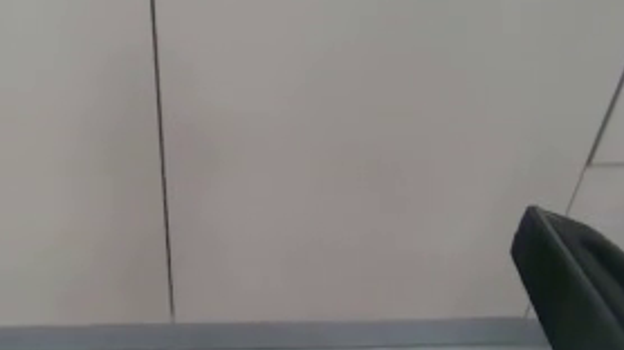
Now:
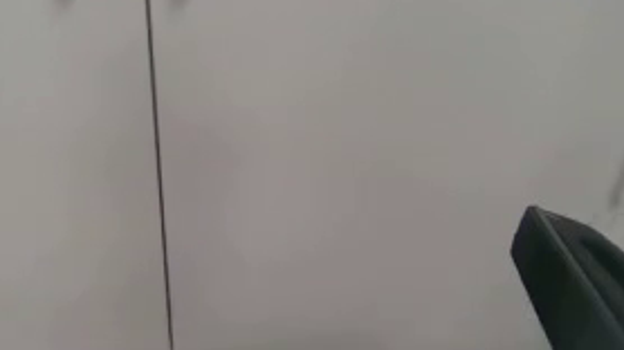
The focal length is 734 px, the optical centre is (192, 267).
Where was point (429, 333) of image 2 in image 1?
[417, 292]
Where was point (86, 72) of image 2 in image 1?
[92, 35]
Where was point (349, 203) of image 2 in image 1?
[339, 163]
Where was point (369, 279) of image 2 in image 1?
[359, 238]
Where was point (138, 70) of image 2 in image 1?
[141, 33]
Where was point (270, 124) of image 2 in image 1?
[265, 86]
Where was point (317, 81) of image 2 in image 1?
[309, 44]
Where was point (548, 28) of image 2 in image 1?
out of view
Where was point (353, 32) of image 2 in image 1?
out of view
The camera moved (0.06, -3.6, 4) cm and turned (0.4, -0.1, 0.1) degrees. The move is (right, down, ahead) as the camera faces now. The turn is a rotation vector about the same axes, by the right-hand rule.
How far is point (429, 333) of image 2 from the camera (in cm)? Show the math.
In image 1: (417, 292)
Lens distortion: small
With the camera's turn undone = (417, 292) rotated by (-0.4, 0.1, -0.1) degrees = (419, 297)
Disparity in y = 297 − 333 = -36 px
Pixels from centre = 297 − 267 = 30 px
Depth = (focal length × move down − pixels from centre × move ahead) / disparity = (734 × (-3.6) − 30 × 4) / (-36) = (-2642.4 − 120) / (-36) = -2762.4 / (-36) = 76.7 cm
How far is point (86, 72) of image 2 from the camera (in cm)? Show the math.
In image 1: (92, 35)
Lens distortion: small
With the camera's turn undone = (92, 35) rotated by (-0.4, 0.1, -0.1) degrees = (93, 41)
Disparity in y = 41 − 72 = -31 px
Pixels from centre = 41 − 267 = -226 px
Depth = (focal length × move down − pixels from centre × move ahead) / disparity = (734 × (-3.6) − (-226) × 4) / (-31) = (-2642.4 − (-904)) / (-31) = -1738.4 / (-31) = 56.1 cm
